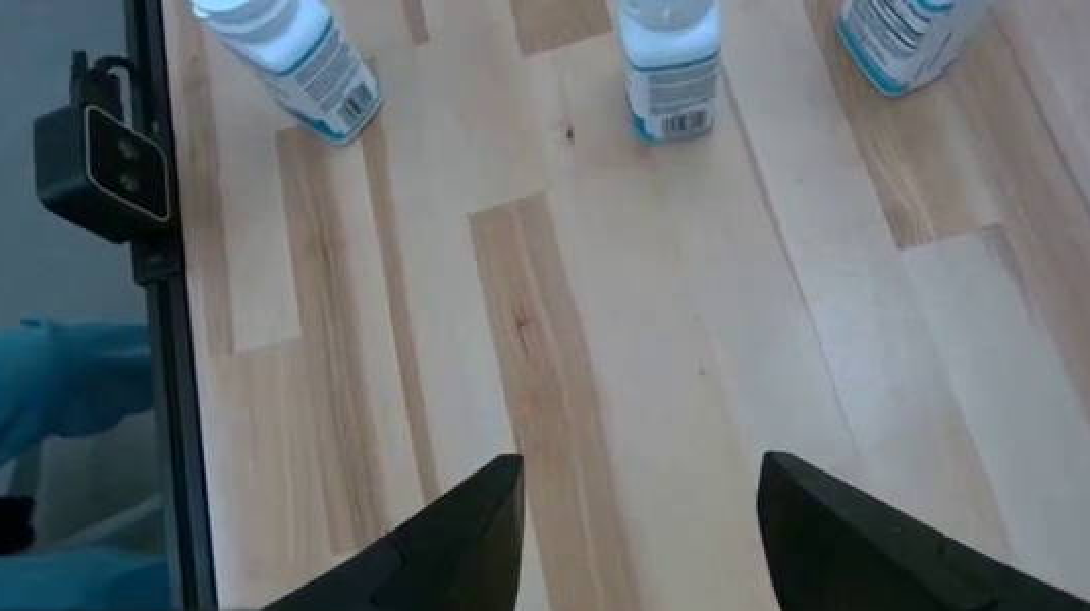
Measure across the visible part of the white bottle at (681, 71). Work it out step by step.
Actual size ≈ 3.5 cm
Edges: (628, 71), (718, 71)
Apparent size = 718 - 628 = 90 px
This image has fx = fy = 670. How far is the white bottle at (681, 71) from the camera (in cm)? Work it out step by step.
Distance = focal length × actual size / apparent size = 670 × 3.5 / 90 = 26.1 cm
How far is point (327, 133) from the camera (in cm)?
31.6
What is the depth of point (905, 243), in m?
0.277
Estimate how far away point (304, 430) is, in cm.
29.3
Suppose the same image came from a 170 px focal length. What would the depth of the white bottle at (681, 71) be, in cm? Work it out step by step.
Distance = focal length × actual size / apparent size = 170 × 3.5 / 90 = 6.6 cm
